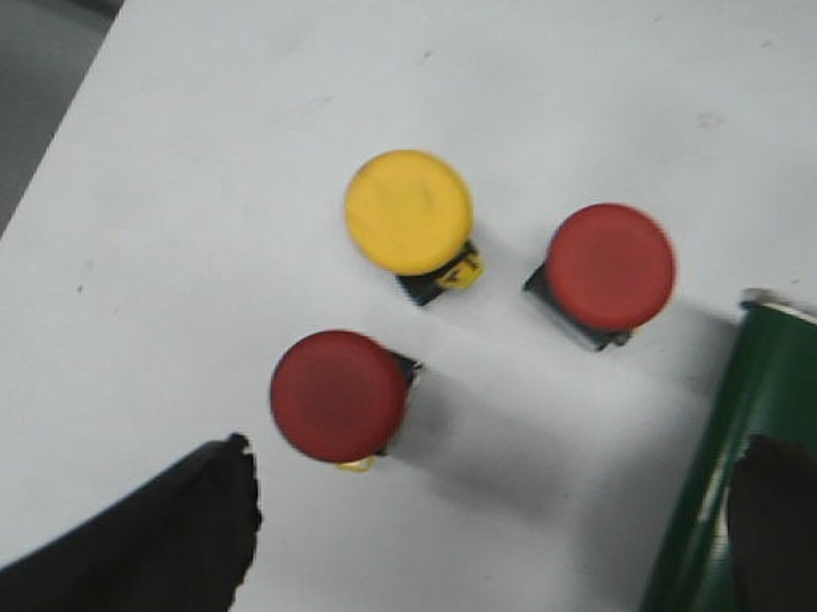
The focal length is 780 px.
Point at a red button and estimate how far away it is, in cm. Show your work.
Position in the image: (338, 396)
Opposite edges: (277, 366), (398, 426)
Span in pixels = sqrt((398 - 277)^2 + (426 - 366)^2) = 135 px
Actual span ≈ 3.9 cm
Distance = focal length * actual span / span in pixels = 780 * 3.9 / 135 = 22.5 cm
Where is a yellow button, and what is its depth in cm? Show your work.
Position in the image: (408, 203)
Opposite edges: (346, 212), (472, 212)
Span in pixels = 472 - 346 = 126 px
Actual span ≈ 3.7 cm
Distance = focal length * actual span / span in pixels = 780 * 3.7 / 126 = 22.9 cm
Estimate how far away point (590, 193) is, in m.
0.31
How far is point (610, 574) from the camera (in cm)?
29.2
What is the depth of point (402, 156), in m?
0.23
